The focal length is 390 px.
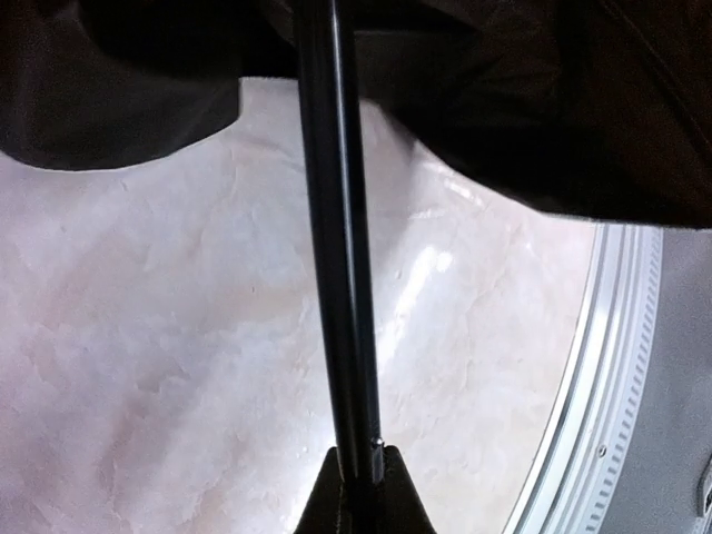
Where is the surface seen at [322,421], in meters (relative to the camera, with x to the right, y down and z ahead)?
(-0.017, 0.075, 0.182)

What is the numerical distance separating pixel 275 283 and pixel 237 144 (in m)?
0.08

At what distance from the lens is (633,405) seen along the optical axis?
0.933ft

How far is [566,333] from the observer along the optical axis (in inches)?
10.26

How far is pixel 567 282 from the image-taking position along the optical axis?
0.889ft

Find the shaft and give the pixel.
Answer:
(334, 223)

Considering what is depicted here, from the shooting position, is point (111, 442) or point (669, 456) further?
point (669, 456)

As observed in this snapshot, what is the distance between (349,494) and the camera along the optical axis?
69 millimetres

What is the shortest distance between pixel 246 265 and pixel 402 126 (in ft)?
0.43

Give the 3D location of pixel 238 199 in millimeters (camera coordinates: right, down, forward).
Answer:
(-59, -34, 187)

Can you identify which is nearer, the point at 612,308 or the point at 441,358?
the point at 441,358

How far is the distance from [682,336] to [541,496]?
0.29 meters

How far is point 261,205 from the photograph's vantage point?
0.19 meters

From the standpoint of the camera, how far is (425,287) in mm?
219

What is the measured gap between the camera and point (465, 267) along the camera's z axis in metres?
0.23

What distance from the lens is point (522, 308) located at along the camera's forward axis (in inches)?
9.70

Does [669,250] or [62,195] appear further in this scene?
[669,250]

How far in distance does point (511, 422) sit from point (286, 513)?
0.15 metres
